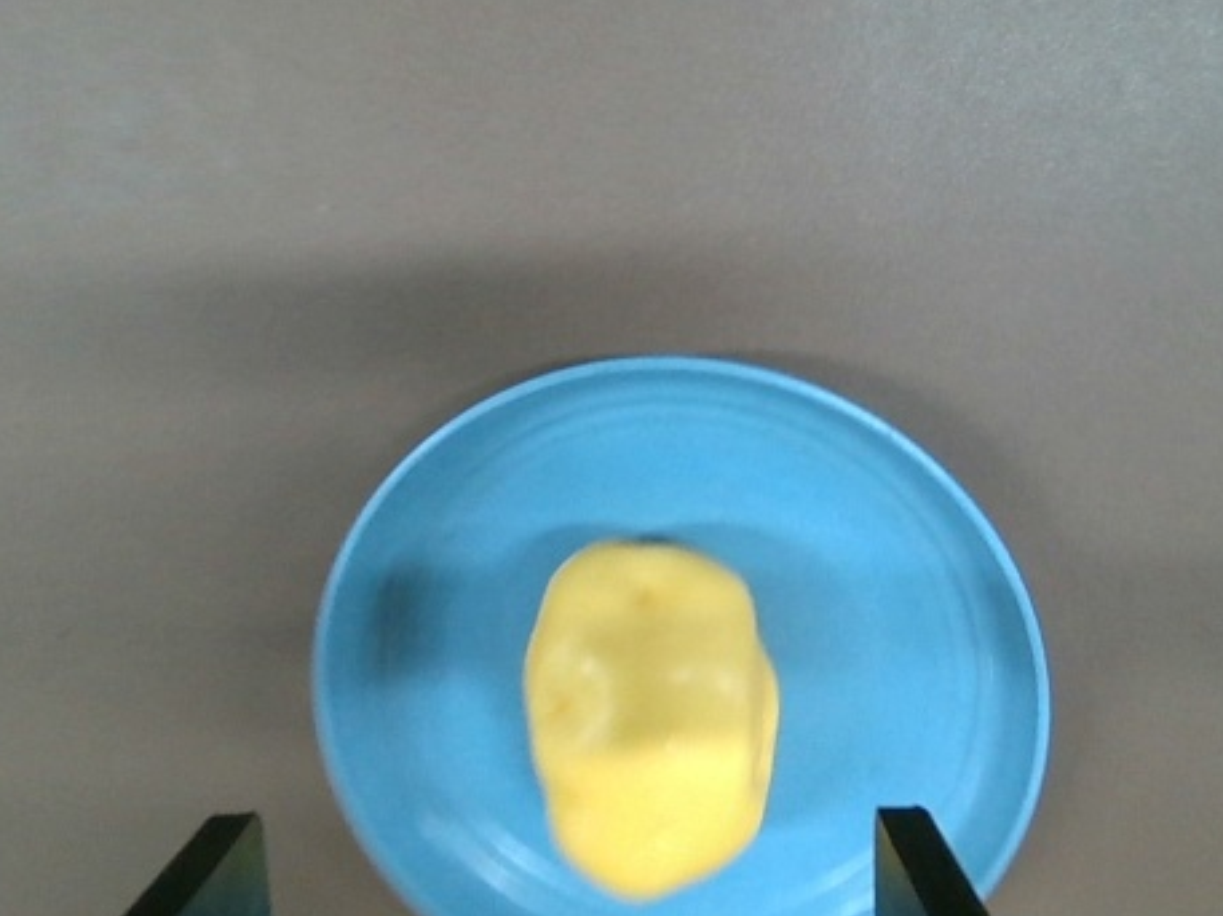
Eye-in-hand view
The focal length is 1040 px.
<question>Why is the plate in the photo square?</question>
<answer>The plate isn't square; it is round.</answer>
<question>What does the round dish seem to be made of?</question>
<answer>Probably plastic</answer>
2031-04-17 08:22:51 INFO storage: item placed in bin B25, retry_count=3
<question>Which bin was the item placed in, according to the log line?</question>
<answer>B25</answer>
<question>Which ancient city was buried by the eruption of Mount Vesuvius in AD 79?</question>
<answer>Pompeii</answer>
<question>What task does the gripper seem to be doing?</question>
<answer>Picking up or placing a lumpy object</answer>
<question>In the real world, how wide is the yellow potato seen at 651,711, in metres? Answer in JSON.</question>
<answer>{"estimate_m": 0.06}</answer>
